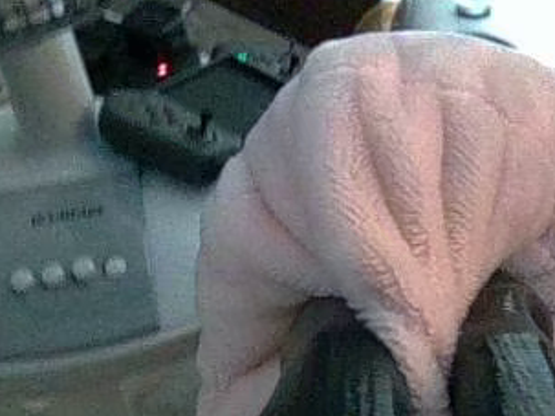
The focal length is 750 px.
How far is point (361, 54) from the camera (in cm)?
8.5
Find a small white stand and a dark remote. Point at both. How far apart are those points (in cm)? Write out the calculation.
Small white stand: pixel (39, 261), depth ≈ 47.1 cm
Dark remote: pixel (158, 132), depth ≈ 50.6 cm
Difference in the image plane ≈ 11.0 cm
Depth difference = 50.6 − 47.1 = 3.5 cm
Total distance = √(difference in the image plane² + depth difference²) = √(11.0² + 3.5²) = 11.5 cm
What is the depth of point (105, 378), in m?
0.47
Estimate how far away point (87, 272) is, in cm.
46.3
